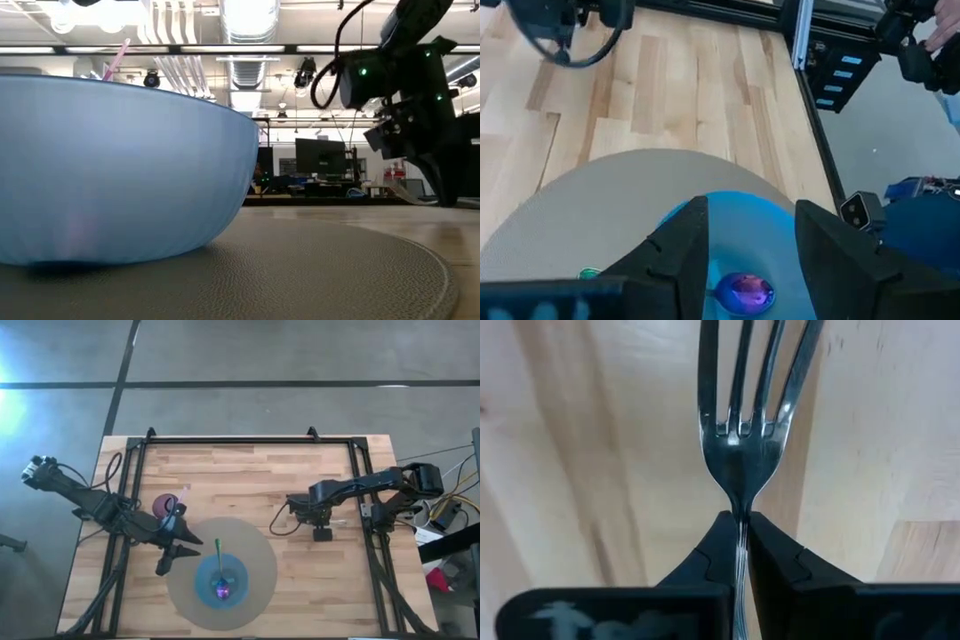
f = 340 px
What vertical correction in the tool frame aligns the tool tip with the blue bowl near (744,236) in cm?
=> Down 15.4 centimetres.
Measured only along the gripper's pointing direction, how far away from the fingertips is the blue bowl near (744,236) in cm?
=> ~21.9 centimetres.
